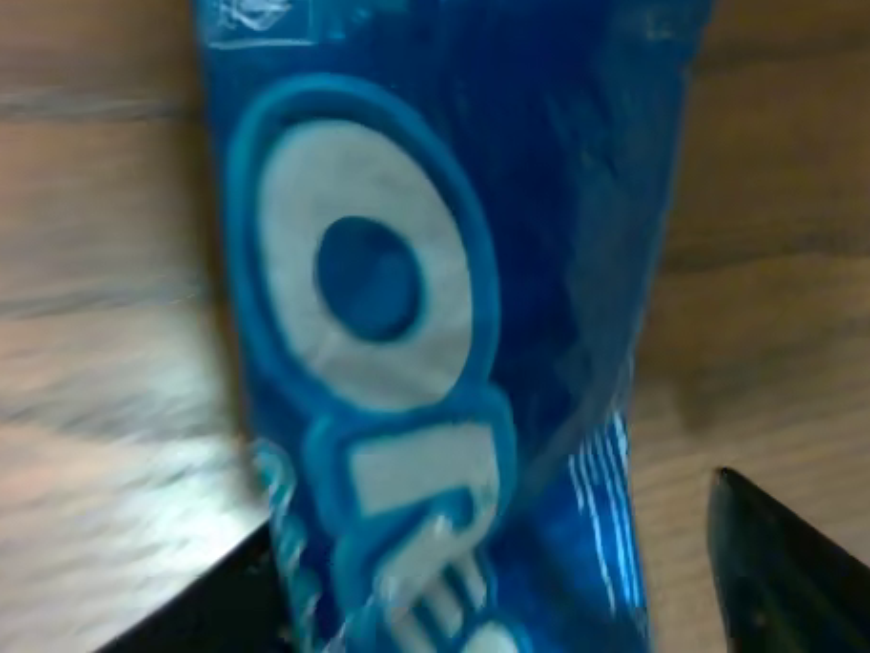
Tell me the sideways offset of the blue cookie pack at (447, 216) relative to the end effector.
Left by 6 millimeters.

